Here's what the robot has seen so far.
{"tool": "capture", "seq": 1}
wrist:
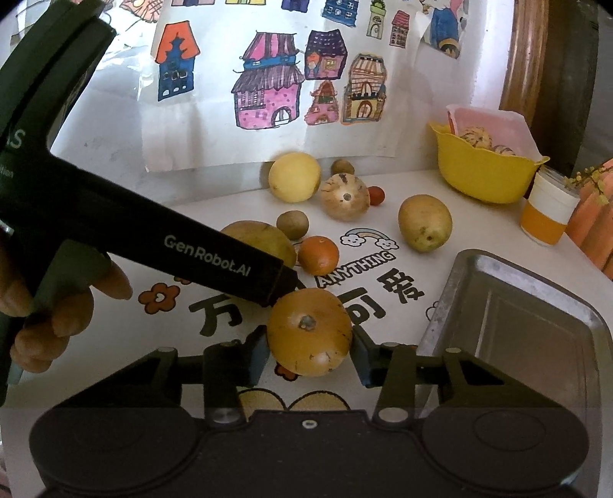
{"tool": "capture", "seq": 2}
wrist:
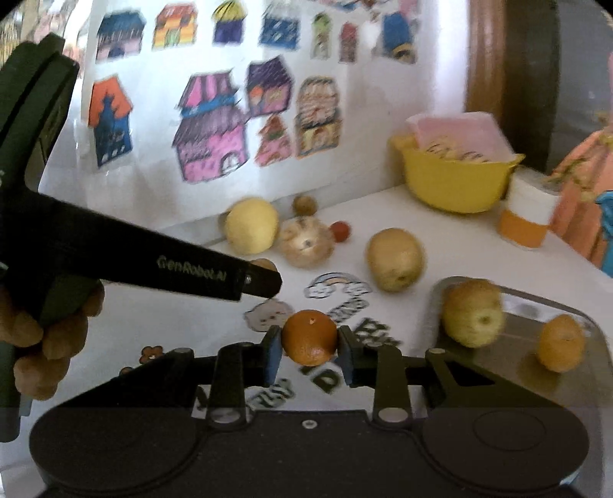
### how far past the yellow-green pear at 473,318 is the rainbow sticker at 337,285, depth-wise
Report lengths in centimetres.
9.2 centimetres

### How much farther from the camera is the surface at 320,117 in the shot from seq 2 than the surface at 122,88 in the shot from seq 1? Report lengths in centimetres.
13.9 centimetres

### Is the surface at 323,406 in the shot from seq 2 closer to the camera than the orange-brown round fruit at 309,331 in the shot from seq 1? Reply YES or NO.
NO

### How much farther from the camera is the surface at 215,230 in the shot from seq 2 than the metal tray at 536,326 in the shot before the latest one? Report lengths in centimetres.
12.0 centimetres

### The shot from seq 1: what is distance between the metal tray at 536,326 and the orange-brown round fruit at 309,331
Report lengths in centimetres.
22.3 centimetres

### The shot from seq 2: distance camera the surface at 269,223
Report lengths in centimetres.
28.4 centimetres

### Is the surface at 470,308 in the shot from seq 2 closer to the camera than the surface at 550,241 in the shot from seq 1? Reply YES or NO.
YES

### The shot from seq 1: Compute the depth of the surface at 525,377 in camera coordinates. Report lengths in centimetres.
15.5 centimetres

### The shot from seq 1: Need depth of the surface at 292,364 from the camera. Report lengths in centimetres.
11.9 centimetres

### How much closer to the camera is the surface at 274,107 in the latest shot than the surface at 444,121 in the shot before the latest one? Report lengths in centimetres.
17.9 centimetres

